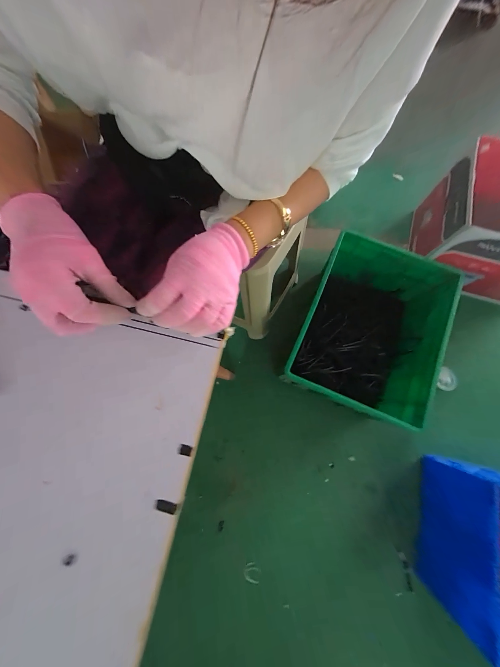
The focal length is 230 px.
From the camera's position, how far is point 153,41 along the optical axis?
17.8cm

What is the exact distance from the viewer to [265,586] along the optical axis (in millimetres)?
892

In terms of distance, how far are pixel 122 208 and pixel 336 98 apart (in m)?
0.361

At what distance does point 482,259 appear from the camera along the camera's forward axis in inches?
30.60

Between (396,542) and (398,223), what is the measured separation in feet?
4.443

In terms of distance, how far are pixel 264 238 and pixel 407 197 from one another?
1.318 m

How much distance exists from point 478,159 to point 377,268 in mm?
451

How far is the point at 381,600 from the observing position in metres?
0.726

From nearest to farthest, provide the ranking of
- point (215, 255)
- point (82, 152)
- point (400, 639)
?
point (215, 255), point (82, 152), point (400, 639)

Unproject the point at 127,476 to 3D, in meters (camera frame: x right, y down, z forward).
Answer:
(-0.253, 0.295, 0.474)

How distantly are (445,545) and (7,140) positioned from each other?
4.228 feet

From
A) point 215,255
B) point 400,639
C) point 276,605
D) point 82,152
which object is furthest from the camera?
point 276,605

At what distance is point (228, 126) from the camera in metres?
0.211

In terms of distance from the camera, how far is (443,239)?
0.832 meters

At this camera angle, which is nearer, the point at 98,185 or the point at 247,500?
the point at 98,185

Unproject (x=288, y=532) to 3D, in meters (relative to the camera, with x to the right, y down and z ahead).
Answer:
(0.157, 0.808, 0.932)

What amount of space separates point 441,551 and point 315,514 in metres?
0.391

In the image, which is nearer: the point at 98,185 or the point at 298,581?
the point at 98,185

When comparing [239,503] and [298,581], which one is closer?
[298,581]

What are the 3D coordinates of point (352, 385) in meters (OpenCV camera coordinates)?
(0.366, 0.185, 0.820)

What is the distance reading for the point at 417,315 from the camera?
81.6 cm

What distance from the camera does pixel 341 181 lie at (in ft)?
1.030

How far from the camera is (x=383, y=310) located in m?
0.899
